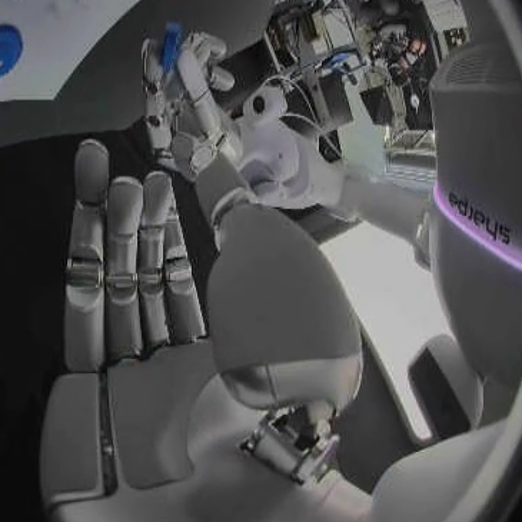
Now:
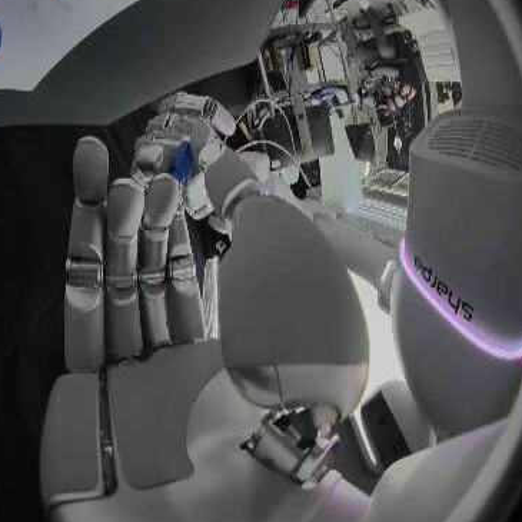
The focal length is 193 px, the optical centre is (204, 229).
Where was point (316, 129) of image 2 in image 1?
[332, 98]
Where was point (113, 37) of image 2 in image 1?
[129, 32]
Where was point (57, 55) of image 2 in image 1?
[78, 55]
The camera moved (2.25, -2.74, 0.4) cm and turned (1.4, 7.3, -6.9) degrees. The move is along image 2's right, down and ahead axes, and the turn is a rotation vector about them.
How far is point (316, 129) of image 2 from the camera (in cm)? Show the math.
In image 1: (332, 98)
Lens distortion: too large to triangulate
Depth by eye ~ 94.6 cm
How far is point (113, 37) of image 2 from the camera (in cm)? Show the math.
In image 1: (129, 32)
Lens distortion: too large to triangulate
Depth by eye ~ 23.0 cm
